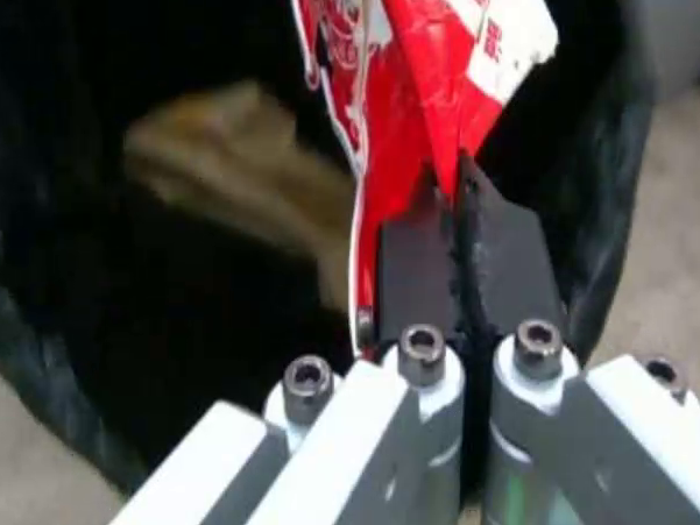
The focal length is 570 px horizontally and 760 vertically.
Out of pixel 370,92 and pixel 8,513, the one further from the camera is pixel 8,513.
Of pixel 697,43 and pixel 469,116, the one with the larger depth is pixel 697,43.
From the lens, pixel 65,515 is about 0.440 m away.
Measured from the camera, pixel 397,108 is 0.129 m away.
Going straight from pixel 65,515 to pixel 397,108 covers 0.413 m.
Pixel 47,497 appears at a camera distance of 0.445 m.
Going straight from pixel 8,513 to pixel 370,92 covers 0.425 m.
